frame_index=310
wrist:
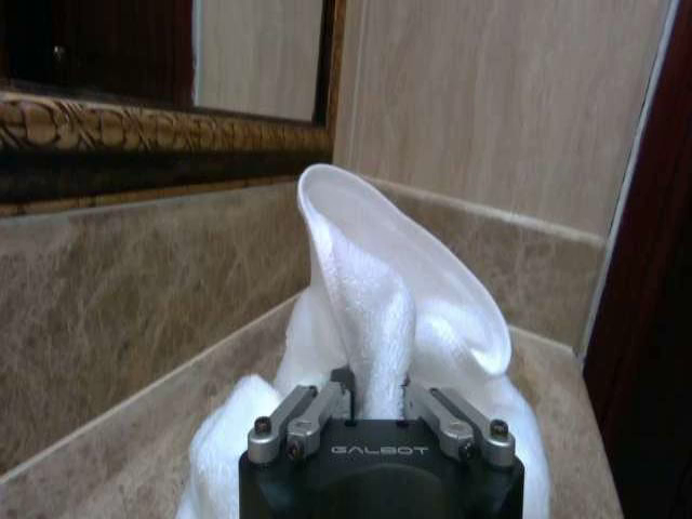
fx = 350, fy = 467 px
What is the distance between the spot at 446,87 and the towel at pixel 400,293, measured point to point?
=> 37.4 centimeters
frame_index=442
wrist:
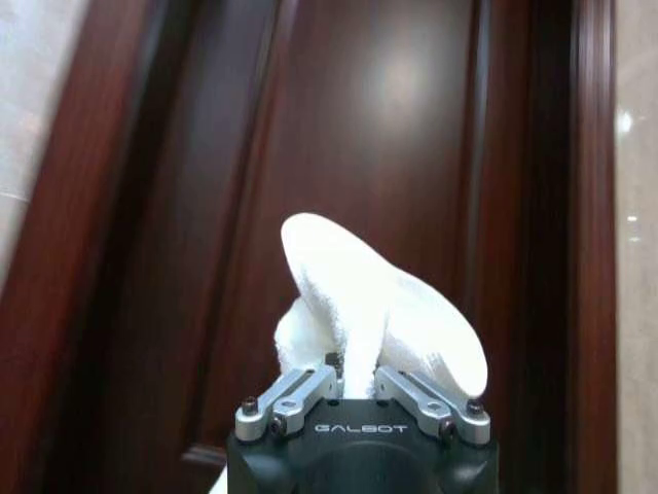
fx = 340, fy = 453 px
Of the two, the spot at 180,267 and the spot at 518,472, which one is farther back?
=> The spot at 518,472
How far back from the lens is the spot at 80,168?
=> 35.5 centimeters
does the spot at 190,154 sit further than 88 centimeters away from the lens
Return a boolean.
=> False
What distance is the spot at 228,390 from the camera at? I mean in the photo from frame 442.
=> 47.2 centimeters
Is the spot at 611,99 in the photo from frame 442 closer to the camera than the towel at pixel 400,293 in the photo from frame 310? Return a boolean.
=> False
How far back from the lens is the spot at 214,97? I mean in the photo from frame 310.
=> 58.9 centimeters
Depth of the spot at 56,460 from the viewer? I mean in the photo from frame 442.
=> 36.0 centimeters
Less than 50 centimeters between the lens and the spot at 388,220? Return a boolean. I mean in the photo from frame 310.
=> True
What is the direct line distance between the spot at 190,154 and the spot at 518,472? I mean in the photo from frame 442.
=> 64.4 centimeters
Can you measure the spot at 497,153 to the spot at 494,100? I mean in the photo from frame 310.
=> 5.1 centimeters
